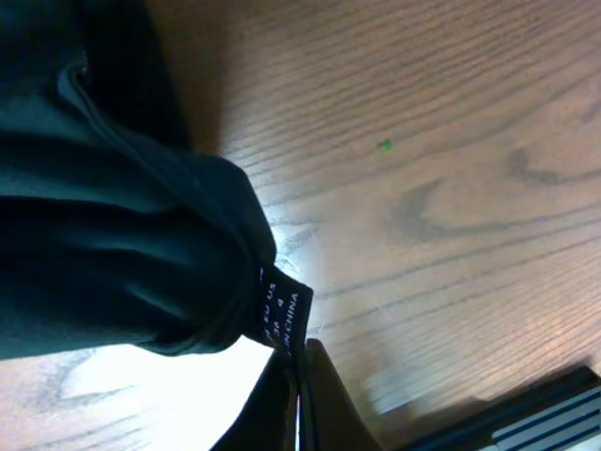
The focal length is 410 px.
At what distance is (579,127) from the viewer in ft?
0.808

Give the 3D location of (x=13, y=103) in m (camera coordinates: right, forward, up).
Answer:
(-0.121, 0.168, 0.051)

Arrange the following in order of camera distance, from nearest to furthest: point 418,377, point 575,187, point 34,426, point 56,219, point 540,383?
point 56,219 < point 34,426 < point 575,187 < point 418,377 < point 540,383

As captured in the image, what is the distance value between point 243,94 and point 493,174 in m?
0.156

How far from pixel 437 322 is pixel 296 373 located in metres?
0.223

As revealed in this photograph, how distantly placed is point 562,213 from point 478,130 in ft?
0.304

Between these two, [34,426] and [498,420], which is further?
[498,420]

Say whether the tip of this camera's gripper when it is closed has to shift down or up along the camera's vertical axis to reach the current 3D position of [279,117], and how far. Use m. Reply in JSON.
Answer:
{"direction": "up", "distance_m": 0.089}

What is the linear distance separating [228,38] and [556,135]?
20.0cm

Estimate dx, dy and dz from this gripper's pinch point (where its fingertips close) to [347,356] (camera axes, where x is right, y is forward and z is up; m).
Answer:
(0.032, 0.177, -0.053)

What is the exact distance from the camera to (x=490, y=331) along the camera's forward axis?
0.961 ft

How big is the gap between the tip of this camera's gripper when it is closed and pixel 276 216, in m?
0.136

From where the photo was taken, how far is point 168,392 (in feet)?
0.826

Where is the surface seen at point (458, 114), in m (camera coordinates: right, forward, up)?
(0.088, 0.226, 0.062)

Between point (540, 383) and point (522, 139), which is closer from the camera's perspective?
point (522, 139)

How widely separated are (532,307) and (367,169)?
6.84 inches

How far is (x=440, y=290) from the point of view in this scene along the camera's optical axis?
269 millimetres

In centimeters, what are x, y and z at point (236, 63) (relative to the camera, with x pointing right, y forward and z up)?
(-3.0, 19.1, 7.7)

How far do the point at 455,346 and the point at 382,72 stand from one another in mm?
197

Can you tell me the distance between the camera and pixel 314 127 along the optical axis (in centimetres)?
21.1

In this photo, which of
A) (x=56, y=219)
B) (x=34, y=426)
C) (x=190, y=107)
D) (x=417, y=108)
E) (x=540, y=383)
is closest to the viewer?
(x=56, y=219)

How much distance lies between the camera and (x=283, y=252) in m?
0.234

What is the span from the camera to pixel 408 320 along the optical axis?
272mm

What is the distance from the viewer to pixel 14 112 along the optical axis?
16.9 cm

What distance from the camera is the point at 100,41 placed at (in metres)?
0.172

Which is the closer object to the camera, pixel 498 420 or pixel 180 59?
pixel 180 59

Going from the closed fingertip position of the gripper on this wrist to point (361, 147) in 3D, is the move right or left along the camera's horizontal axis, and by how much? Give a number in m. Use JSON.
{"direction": "right", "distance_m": 0.033}
